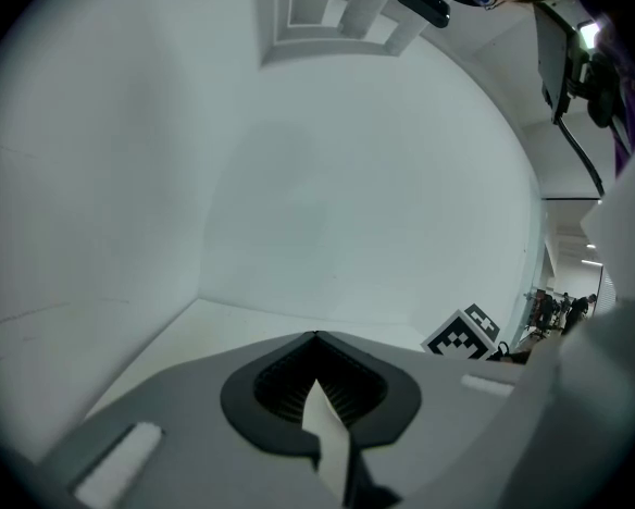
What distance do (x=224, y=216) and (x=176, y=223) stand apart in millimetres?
142

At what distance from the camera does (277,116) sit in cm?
41.1

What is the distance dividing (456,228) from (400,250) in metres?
0.336

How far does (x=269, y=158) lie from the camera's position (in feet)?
1.399

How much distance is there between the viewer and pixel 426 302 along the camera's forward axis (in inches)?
23.94

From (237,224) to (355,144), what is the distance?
443 millimetres

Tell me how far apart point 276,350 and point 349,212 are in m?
0.467

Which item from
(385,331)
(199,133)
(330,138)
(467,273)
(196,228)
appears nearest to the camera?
(199,133)

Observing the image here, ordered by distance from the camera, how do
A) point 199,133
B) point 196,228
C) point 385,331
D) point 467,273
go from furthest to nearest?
point 467,273
point 385,331
point 196,228
point 199,133

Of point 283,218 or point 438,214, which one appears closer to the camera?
point 283,218

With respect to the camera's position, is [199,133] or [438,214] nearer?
[199,133]

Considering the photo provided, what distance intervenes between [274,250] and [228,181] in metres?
0.242

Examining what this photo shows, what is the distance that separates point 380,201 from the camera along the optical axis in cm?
50.6

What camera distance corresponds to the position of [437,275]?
60.0 cm

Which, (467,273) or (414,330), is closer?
(414,330)

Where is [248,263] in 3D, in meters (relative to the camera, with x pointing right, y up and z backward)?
(-0.200, -0.027, -0.456)

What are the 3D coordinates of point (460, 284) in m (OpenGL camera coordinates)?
(0.700, -0.147, -0.645)

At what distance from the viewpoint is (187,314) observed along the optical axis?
1.130 feet

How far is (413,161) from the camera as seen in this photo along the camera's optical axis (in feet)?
1.680

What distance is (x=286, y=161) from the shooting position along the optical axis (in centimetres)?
43.7

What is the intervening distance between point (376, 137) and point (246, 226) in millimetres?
520

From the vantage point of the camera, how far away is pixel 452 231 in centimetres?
58.9

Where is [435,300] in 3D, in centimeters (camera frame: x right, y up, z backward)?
(52.1, -20.5, -61.8)
